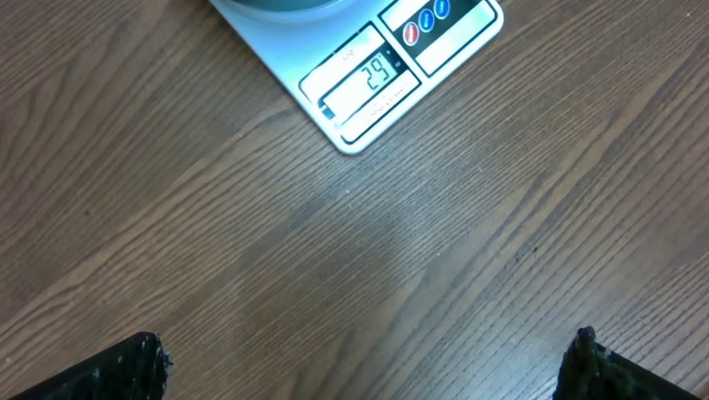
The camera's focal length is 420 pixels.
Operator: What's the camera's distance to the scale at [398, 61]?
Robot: Around 29.0 centimetres.
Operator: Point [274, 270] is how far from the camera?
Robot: I'd say 30.3 centimetres.
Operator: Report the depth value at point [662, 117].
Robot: It's about 30.2 centimetres away.
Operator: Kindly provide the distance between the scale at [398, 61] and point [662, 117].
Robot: Roughly 20.3 centimetres in a straight line.
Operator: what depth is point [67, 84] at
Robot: 31.3 centimetres from the camera.
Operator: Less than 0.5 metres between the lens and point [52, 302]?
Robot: Yep.
